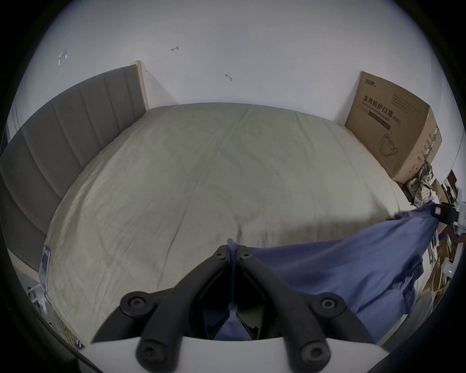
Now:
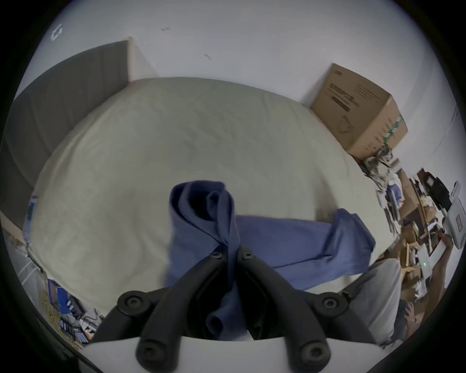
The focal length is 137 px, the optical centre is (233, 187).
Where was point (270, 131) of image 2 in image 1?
[323, 176]
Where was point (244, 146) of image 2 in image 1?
[299, 210]
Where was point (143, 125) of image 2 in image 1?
[156, 178]
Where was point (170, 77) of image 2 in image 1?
[189, 103]
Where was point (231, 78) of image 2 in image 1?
[258, 100]
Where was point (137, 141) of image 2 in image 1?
[150, 207]
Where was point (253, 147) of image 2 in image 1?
[310, 209]
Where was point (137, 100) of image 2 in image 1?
[152, 136]
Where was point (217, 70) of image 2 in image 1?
[242, 91]
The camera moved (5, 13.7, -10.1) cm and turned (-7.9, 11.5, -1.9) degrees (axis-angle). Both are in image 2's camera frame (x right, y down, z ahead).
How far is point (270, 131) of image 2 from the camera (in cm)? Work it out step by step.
Same point in image 1: (323, 176)
Lens distortion: too large to triangulate
Depth by eye ≈ 49.0 cm
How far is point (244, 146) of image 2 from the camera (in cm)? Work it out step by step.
Same point in image 1: (299, 210)
Lens distortion: too large to triangulate
Depth by eye ≈ 40.1 cm
